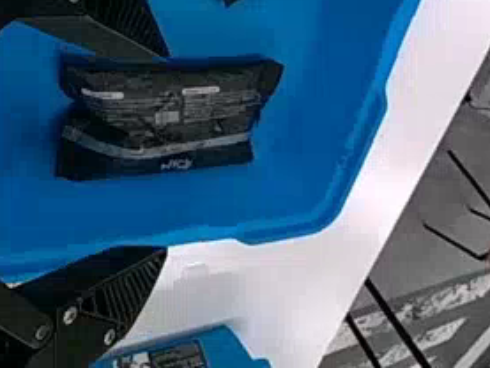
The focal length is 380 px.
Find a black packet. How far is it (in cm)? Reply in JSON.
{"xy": [161, 117], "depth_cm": 22.9}
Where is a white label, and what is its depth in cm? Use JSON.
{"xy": [96, 94], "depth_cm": 20.9}
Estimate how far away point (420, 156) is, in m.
0.445
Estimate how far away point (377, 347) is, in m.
3.170
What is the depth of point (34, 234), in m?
0.219
